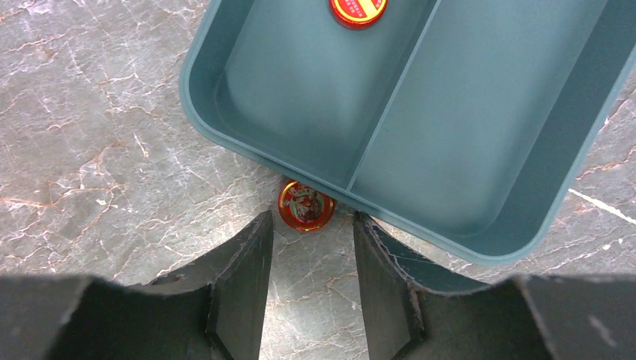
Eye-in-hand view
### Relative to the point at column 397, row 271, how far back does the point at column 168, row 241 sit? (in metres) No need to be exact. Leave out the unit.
0.08

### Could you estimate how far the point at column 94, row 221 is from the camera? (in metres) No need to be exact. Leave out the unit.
0.16

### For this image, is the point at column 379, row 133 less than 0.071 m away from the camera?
no

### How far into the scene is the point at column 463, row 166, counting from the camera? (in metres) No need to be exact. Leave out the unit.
0.15

